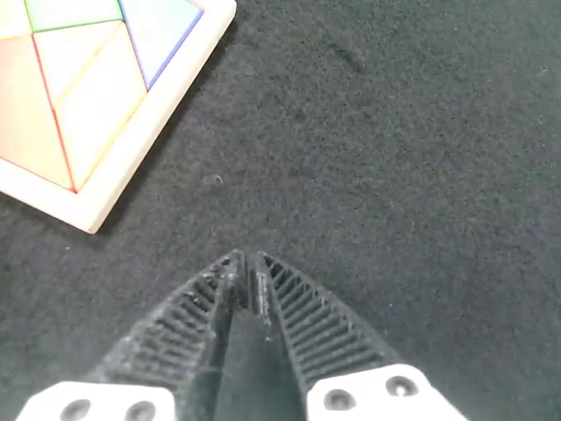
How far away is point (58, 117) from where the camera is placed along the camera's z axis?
0.505 feet

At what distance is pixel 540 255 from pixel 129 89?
0.201 metres

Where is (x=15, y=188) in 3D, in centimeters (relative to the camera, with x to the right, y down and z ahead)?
(-9.3, -0.5, 14.4)

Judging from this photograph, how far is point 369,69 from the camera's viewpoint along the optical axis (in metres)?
0.199

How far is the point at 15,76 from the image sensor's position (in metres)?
0.155

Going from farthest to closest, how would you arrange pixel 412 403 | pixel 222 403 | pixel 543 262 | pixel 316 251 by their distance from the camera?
1. pixel 543 262
2. pixel 316 251
3. pixel 222 403
4. pixel 412 403

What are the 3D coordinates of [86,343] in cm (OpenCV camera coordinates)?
(-6.6, 4.9, 13.9)

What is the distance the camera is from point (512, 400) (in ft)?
0.552

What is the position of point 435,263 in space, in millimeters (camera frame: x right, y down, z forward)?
(71, 27, 178)

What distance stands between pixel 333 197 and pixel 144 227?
0.081 m

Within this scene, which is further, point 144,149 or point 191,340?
point 144,149

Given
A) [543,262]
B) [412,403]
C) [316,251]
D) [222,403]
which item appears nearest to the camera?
[412,403]

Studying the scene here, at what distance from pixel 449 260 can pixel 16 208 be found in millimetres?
178

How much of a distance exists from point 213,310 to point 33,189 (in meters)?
0.088

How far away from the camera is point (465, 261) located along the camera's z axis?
0.181 m

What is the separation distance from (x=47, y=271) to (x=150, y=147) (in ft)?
0.197

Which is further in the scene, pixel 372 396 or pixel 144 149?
pixel 144 149

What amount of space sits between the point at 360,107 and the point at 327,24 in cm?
4.7

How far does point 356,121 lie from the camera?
18.9 centimetres

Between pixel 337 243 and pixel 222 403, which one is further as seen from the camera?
pixel 337 243

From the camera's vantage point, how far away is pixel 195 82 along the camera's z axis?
0.581 ft

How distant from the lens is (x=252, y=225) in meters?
0.165

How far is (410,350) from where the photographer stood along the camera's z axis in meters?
0.165
